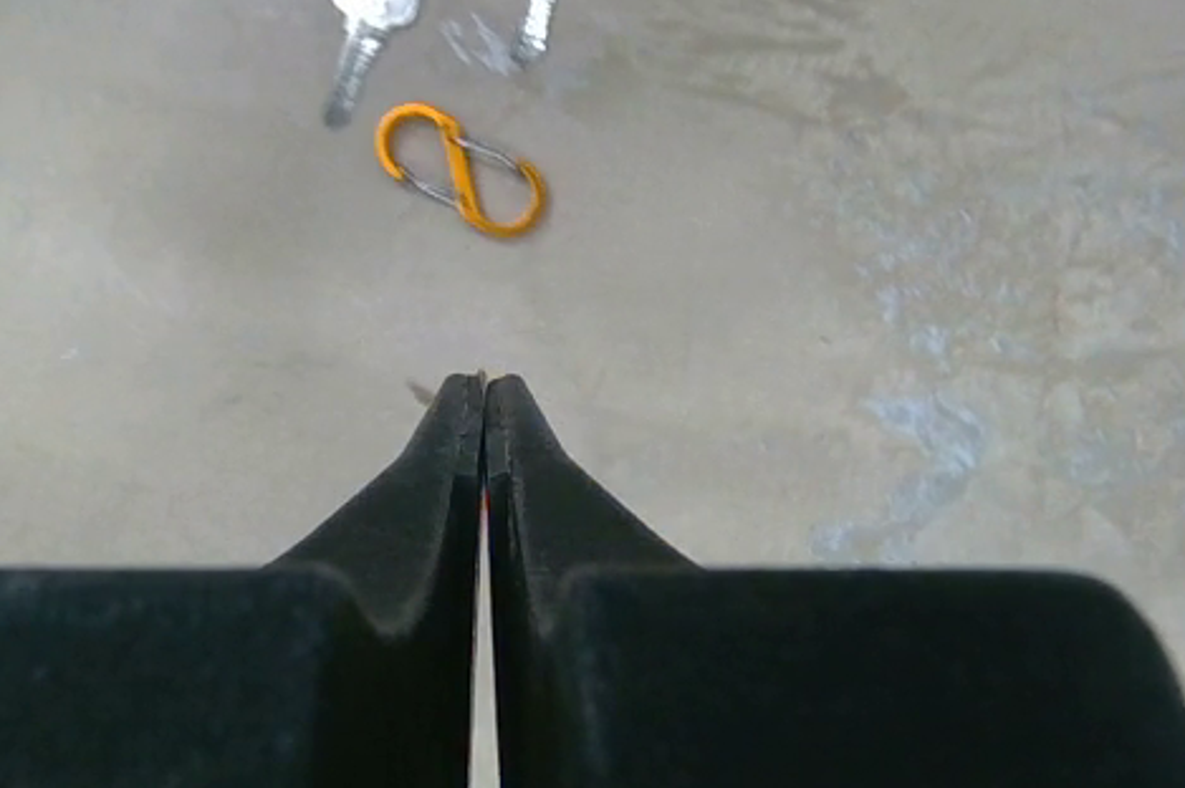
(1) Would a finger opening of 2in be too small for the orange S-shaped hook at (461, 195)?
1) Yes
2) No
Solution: 2
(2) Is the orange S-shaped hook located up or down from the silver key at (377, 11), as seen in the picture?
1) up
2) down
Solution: 2
